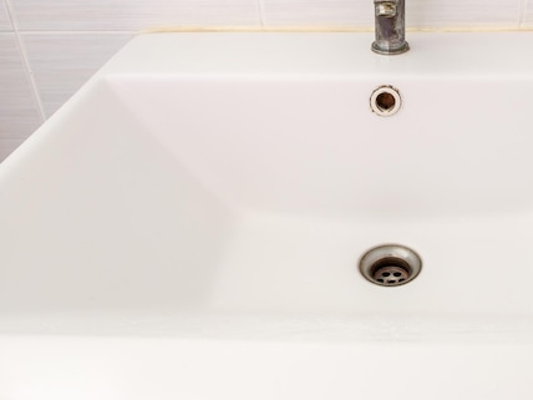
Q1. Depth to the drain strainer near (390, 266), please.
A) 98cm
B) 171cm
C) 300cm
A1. A) 98cm

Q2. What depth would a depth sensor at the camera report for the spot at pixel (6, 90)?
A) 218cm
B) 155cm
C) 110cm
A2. C) 110cm

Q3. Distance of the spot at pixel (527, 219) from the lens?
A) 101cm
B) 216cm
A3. A) 101cm

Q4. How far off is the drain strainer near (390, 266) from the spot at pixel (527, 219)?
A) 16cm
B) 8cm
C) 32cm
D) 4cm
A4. A) 16cm

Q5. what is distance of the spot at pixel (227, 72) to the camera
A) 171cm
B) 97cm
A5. B) 97cm

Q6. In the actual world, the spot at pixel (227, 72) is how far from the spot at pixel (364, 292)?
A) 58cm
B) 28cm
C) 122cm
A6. B) 28cm

